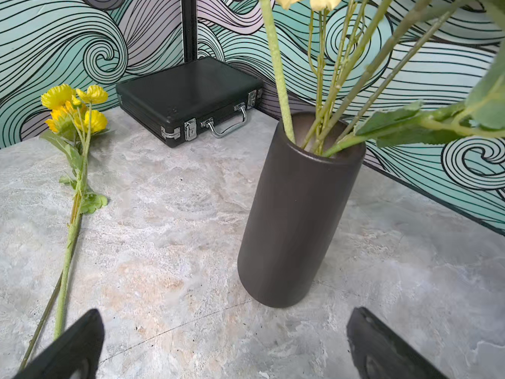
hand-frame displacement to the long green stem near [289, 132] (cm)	5.5 to the right / 2.4 up / 14.7 forward
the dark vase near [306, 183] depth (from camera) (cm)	21.0
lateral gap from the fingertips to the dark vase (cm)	6.9 to the right
